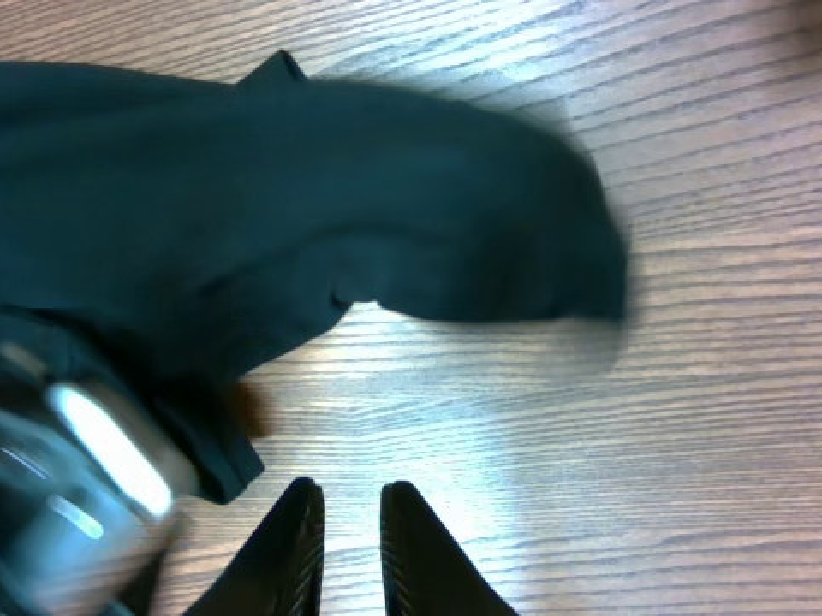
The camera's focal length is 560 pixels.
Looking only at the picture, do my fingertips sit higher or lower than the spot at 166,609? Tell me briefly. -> In the picture, the fingertips appear higher than the spot at 166,609.
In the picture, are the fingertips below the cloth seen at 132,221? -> Yes.
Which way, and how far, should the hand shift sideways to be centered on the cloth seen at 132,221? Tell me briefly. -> Close to 12.6 cm to the left.
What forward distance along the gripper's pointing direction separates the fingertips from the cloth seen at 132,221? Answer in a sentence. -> It's 23.6 cm.
